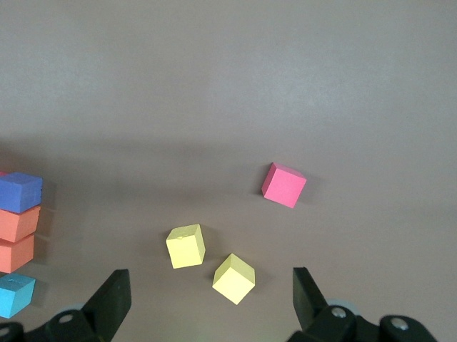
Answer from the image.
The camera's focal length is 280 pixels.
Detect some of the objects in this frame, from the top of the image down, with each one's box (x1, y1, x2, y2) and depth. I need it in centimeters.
1. pink cube: [262, 162, 306, 208], 49.8 cm
2. blue cube: [0, 172, 43, 214], 52.8 cm
3. orange cube: [0, 206, 41, 242], 54.9 cm
4. yellow cube: [166, 224, 206, 269], 53.4 cm
5. orange cube: [0, 234, 34, 273], 55.8 cm
6. yellow cube: [213, 254, 255, 304], 54.4 cm
7. blue cube: [0, 273, 36, 318], 58.2 cm

